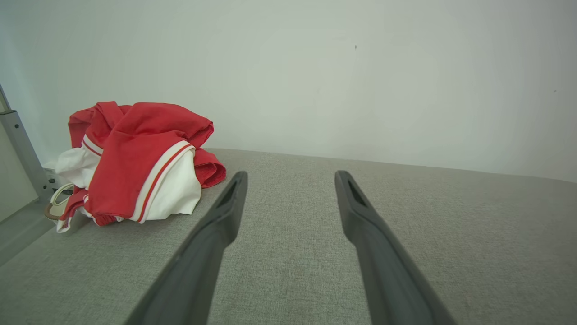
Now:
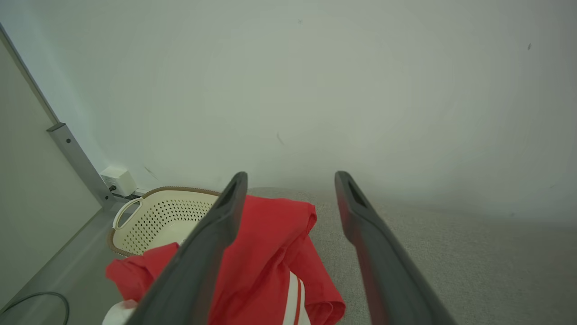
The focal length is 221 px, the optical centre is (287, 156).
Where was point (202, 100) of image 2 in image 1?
[143, 89]
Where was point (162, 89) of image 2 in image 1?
[109, 81]
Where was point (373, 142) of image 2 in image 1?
[270, 114]
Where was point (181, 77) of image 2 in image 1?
[126, 71]
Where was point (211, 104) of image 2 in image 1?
[150, 92]
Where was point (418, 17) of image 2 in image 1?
[282, 30]
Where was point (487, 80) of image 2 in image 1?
[329, 66]
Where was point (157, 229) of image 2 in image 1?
hidden
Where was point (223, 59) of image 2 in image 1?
[160, 57]
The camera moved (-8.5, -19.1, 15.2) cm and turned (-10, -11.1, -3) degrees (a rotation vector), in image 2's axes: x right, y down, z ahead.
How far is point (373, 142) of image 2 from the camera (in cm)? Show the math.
Match in image 1: (270, 114)
Lens distortion: small
Corrected for the turn = (270, 114) rotated by (10, 11.1, 3) degrees = (317, 72)
Disparity in y = 72 - 142 = -70 px
Pixels from centre = 72 - 156 = -84 px
Depth = (focal length × move down - pixels from centre × move ahead) / disparity = (221 × (-19.1) - (-84) × 15.2) / (-70) = (-4221.1 - (-1276.8)) / (-70) = -2944.3 / (-70) = 42.1 cm
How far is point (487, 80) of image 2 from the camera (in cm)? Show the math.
Match in image 1: (329, 66)
Lens distortion: too large to triangulate
Estimated depth ≈ 31.8 cm
